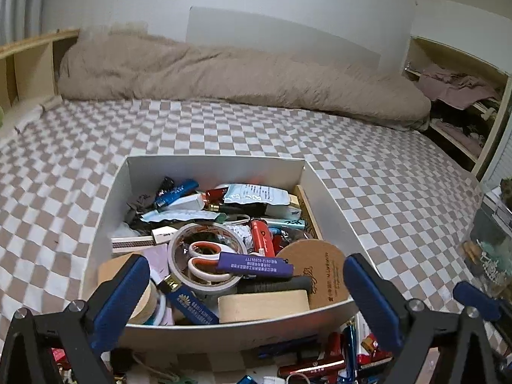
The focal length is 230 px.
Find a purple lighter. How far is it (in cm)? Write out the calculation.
Position in the image: (258, 265)
Edges: (218, 261), (293, 269)
Size in the image = √((293 − 218)² + (269 − 261)²) = 75 px
Real size ≈ 7.9 cm
Distance = focal length × real size ÷ size in the image = 230 × 7.9 ÷ 75 = 24.2 cm
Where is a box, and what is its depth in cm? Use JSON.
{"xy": [140, 175], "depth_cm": 35.5}
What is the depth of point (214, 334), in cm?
17.4
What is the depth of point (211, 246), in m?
0.272
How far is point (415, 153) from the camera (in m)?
0.834
